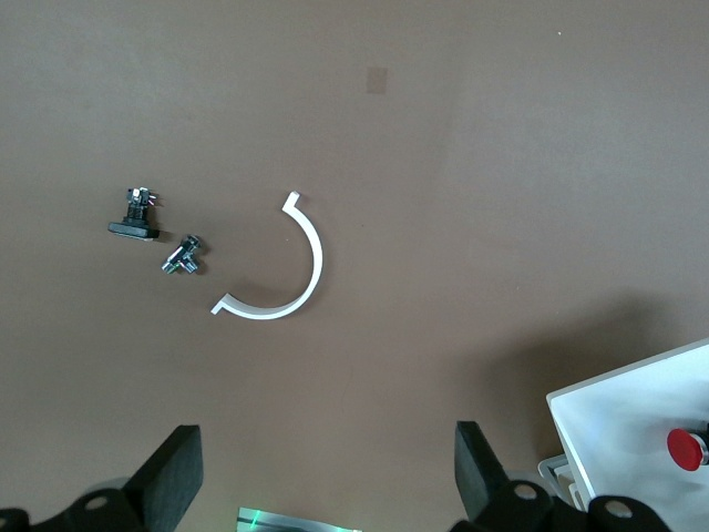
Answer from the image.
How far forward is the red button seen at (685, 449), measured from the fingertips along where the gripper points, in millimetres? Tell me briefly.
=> 248 mm.
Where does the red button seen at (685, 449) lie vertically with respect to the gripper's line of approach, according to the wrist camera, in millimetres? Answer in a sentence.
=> That's 137 mm down, gripper frame.
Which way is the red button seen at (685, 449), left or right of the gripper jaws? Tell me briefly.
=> Right for the red button seen at (685, 449).
